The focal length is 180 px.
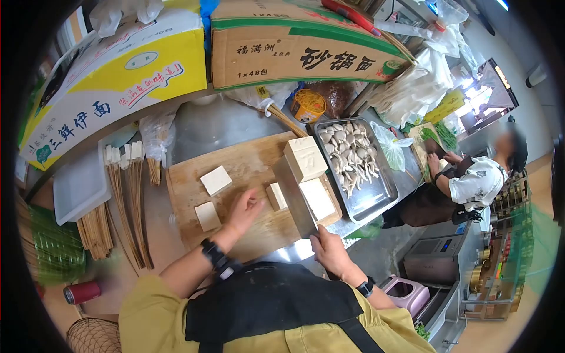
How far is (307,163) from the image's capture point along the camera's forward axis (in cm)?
50.5

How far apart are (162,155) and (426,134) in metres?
1.41

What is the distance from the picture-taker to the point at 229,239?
32.9 cm

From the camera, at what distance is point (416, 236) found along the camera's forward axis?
188.2 cm

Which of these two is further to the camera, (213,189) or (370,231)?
(370,231)

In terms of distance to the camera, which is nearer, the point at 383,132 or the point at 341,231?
the point at 341,231

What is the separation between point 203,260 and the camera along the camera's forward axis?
0.947 ft

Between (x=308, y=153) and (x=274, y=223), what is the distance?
0.733 ft

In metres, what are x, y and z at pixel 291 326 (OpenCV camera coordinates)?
(0.002, 0.176, 0.166)

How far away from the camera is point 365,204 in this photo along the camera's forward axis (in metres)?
0.64

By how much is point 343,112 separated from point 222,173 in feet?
1.82

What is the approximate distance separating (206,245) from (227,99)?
20.84 inches

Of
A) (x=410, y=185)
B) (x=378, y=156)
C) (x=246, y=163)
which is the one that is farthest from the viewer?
(x=410, y=185)

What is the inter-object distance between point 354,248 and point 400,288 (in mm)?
917

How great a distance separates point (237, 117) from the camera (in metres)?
0.59

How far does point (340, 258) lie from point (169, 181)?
1.598 ft

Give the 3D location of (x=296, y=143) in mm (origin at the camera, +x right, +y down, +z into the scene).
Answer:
(18, -108, 513)

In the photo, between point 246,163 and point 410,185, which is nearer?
point 246,163

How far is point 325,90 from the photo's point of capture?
642 millimetres

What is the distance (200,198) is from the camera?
459 millimetres

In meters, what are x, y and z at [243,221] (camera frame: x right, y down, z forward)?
(-0.097, 0.085, 0.363)

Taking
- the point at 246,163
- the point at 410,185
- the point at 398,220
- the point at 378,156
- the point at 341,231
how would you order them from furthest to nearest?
1. the point at 398,220
2. the point at 410,185
3. the point at 378,156
4. the point at 341,231
5. the point at 246,163

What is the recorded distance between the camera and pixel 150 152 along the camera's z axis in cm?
41.3
